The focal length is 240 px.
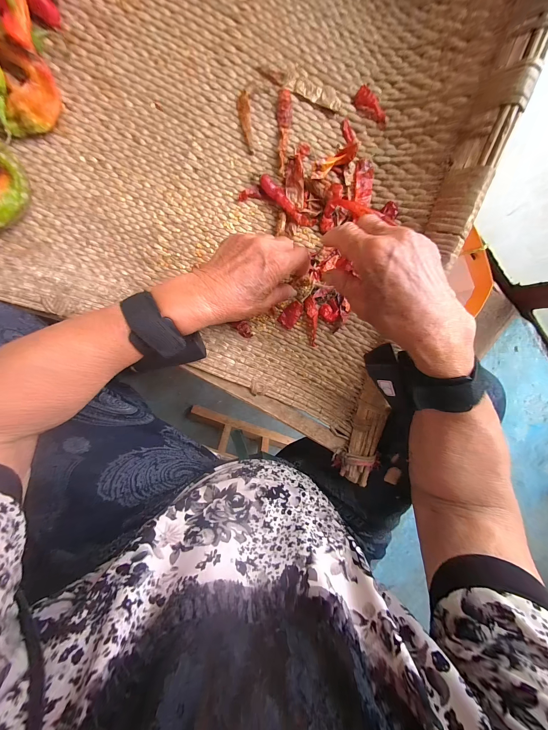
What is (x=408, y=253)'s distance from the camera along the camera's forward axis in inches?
7.24

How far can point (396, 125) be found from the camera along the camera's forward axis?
0.30 m

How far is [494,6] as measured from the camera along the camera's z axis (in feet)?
0.82

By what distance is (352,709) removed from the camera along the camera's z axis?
0.14m

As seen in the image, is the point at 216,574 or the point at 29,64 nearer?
the point at 216,574

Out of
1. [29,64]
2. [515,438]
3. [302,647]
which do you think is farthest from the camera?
[515,438]

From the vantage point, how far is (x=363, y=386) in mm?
306

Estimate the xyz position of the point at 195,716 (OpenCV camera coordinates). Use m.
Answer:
(-0.040, 0.180, 0.125)

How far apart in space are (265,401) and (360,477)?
6.07 inches

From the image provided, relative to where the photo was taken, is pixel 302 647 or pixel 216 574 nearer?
pixel 302 647

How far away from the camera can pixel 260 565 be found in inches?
8.73

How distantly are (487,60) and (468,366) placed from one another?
1.057ft

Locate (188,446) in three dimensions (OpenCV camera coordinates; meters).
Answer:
(-0.124, 0.119, 0.356)

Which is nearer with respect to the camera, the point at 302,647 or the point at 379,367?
the point at 302,647

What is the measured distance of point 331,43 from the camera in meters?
0.30

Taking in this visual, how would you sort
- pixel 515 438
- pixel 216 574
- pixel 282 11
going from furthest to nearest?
1. pixel 515 438
2. pixel 282 11
3. pixel 216 574

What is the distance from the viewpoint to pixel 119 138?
0.881 feet

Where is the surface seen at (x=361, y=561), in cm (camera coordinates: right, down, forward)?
(8.4, 18.9, 23.4)

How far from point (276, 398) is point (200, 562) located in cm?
17.2

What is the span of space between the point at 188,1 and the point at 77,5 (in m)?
0.11

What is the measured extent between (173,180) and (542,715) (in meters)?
0.51

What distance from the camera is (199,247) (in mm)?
294

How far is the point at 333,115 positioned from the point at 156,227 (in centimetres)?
25.8
